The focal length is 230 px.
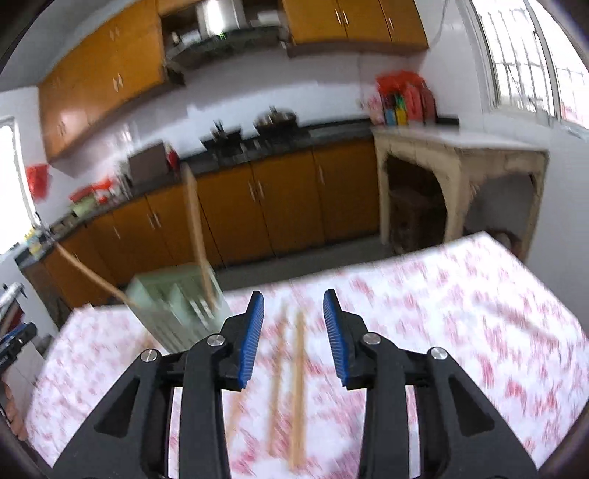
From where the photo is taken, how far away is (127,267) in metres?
1.520

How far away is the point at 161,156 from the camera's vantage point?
5.334 ft

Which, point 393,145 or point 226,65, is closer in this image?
point 393,145

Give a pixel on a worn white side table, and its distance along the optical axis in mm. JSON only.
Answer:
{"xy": [453, 162], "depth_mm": 595}

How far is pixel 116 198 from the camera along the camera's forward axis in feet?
4.792

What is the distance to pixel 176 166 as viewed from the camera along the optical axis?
167.8 cm

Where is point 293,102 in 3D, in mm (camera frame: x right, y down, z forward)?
(-10, -1112, 1605)

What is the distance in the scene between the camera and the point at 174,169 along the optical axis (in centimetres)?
165.7

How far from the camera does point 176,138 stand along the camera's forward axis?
1624 mm

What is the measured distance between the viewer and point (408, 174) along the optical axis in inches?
53.09

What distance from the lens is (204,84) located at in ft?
4.730

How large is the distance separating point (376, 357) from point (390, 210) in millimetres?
1469

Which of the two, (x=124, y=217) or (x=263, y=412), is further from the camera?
(x=124, y=217)

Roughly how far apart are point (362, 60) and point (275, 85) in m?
0.801

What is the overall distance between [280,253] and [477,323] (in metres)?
1.418

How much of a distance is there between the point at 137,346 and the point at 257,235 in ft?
3.985

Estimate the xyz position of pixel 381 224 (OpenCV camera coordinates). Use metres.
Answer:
(0.605, -0.103, 1.500)

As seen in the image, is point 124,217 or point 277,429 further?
point 124,217
